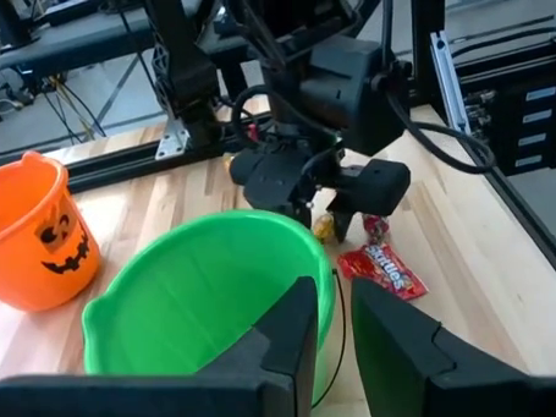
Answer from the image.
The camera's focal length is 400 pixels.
Query: Tell me the sideways offset of the orange basket at (3, 234) relative to the end effector. Answer in millimetres. No need to be exact.
Result: Close to 288 millimeters to the left.
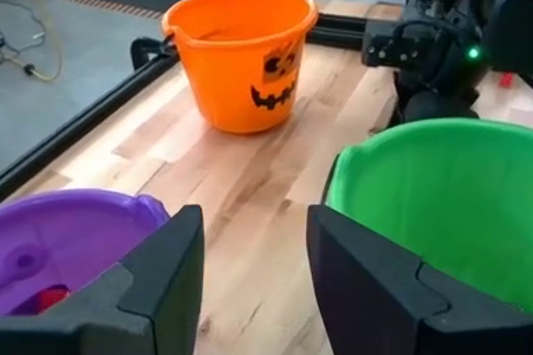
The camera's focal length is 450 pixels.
Query: Tell me the sideways offset of the purple basket at (42, 244) relative to the end effector. Answer in millimetres. No need to be exact.
Result: Close to 124 millimeters to the left.
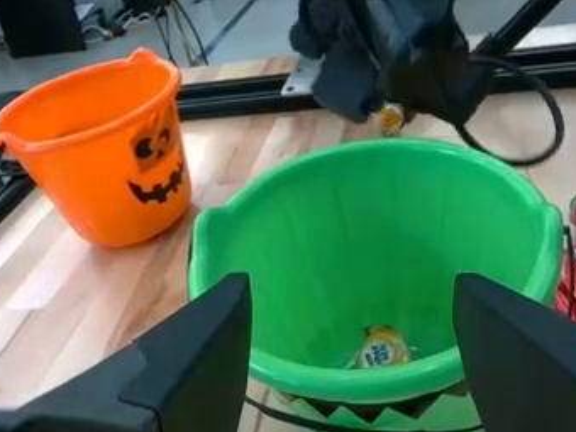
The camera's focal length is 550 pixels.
Query: Tell me the sideways offset of the bucket at (90, 166) relative to the end effector. Answer in millimetres. No need to be exact.
Result: Close to 180 millimeters to the left.
